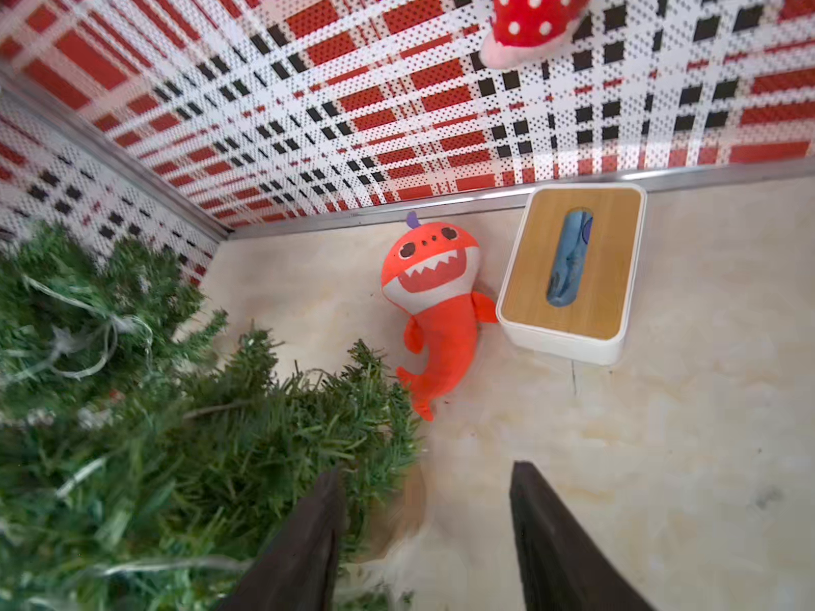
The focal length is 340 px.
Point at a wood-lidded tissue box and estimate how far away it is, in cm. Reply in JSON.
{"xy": [571, 275], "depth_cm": 35.5}
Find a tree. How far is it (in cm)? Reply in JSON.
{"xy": [196, 449], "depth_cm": 17.2}
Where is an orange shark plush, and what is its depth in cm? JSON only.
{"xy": [434, 302], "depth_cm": 39.2}
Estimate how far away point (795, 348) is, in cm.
30.3
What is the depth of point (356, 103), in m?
0.485
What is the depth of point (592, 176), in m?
0.492
